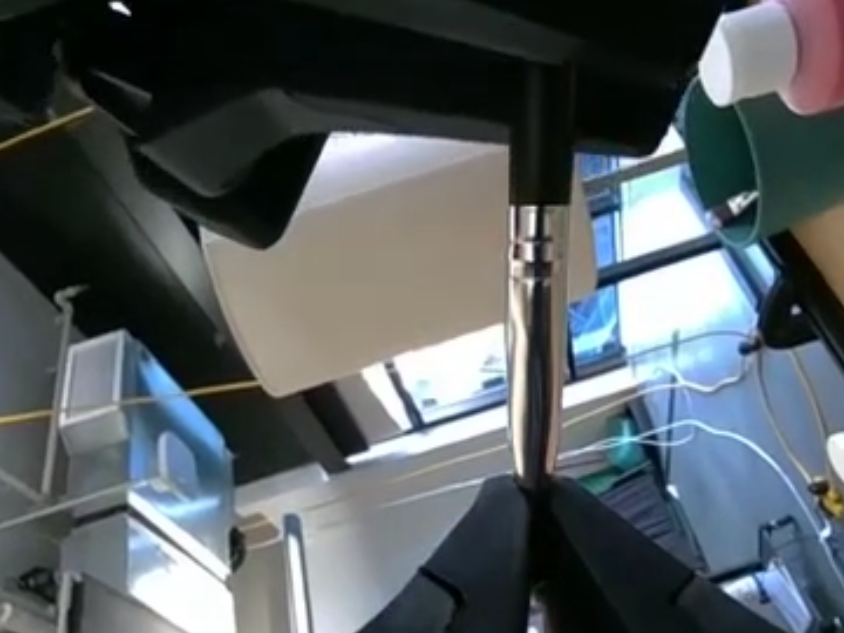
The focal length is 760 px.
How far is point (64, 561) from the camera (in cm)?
328.9
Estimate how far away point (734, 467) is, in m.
3.782
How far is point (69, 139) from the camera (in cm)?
338.4
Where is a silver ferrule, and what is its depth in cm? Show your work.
Position in the image: (535, 221)
Edge pixels: (532, 486), (539, 207)
Size in pixels = sqrt((539 - 532)^2 + (486 - 207)^2) = 279 px
Actual size: about 3.6 cm
Distance = focal length * actual size / size in pixels = 760 * 3.6 / 279 = 9.8 cm
